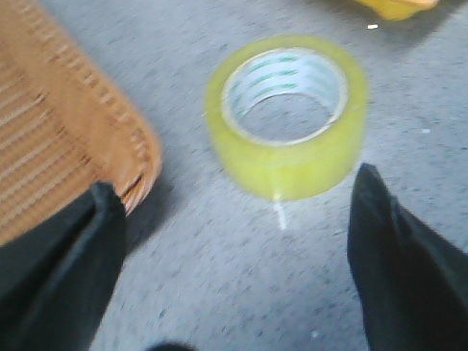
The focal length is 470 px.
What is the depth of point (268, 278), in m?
0.29
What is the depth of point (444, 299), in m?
0.07
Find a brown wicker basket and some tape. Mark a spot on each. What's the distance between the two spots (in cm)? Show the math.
Brown wicker basket: pixel (36, 125), depth ~ 37.6 cm
Tape: pixel (283, 64), depth ~ 35.0 cm
Difference across the image ~ 19.9 cm
Depth difference = 37.6 - 35.0 = 2.6 cm
Total distance = sqrt(difference across the image**2 + depth difference**2) = sqrt(19.9**2 + 2.6**2) = 20.1 cm
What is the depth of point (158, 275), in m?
0.30
